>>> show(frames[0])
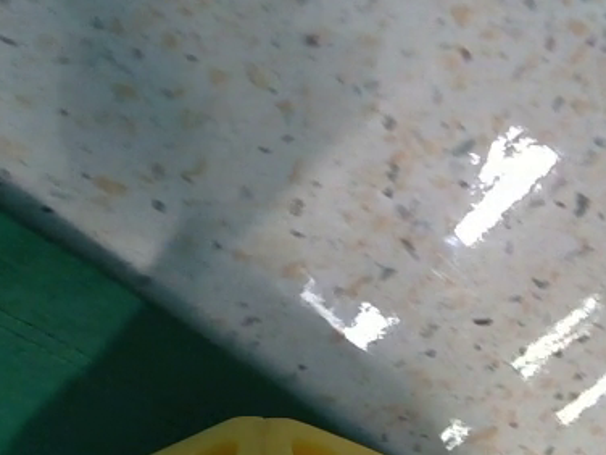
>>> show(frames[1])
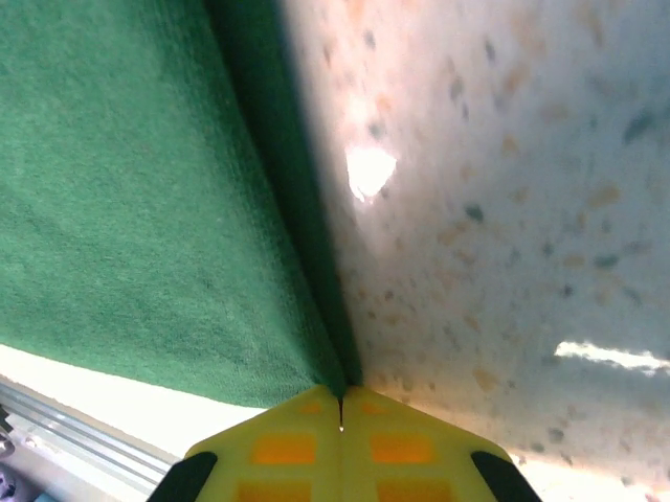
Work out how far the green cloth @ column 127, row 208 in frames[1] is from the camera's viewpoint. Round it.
9 centimeters
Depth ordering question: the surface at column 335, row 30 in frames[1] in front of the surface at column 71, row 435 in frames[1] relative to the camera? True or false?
true
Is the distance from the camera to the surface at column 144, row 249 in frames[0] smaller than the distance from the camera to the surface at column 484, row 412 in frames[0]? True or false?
true
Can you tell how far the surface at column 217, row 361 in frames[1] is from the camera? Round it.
11 centimeters
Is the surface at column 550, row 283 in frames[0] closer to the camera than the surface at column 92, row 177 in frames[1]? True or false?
false
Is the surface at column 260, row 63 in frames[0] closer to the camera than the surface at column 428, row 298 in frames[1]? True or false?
false
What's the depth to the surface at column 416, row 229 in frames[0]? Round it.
12 centimeters
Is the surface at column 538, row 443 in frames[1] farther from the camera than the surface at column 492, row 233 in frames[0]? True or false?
false
